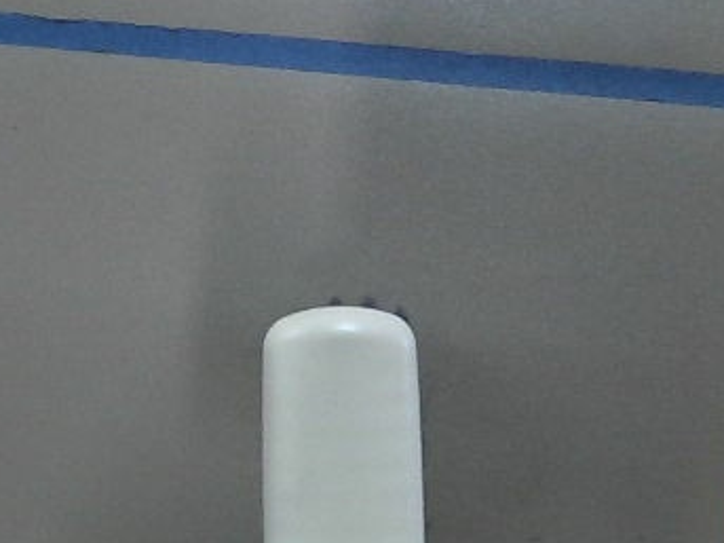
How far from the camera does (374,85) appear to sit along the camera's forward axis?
0.301 m

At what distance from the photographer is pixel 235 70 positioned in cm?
30.4

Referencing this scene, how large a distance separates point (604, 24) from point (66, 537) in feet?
0.739

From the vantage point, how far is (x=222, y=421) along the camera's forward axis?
29.6 cm

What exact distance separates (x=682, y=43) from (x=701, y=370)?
0.097 m

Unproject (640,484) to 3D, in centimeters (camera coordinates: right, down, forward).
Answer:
(8.3, 6.3, 28.4)

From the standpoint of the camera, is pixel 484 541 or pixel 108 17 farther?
pixel 108 17

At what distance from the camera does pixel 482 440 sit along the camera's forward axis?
0.289m

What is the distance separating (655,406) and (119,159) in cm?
17.9

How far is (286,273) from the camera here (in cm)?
29.8

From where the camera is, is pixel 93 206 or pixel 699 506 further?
pixel 93 206

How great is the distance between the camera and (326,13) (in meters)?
0.304

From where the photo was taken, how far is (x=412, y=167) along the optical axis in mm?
298

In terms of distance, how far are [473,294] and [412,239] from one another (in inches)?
0.98

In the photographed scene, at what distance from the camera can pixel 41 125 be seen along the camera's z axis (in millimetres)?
308

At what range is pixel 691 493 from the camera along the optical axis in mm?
283

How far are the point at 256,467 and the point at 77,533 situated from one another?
59mm

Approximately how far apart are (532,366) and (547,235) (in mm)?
39

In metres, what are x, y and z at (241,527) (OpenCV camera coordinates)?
(-0.037, 0.078, 0.292)

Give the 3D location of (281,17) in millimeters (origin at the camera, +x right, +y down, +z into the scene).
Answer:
(-24, -76, 305)

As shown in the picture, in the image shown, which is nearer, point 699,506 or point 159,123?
point 699,506
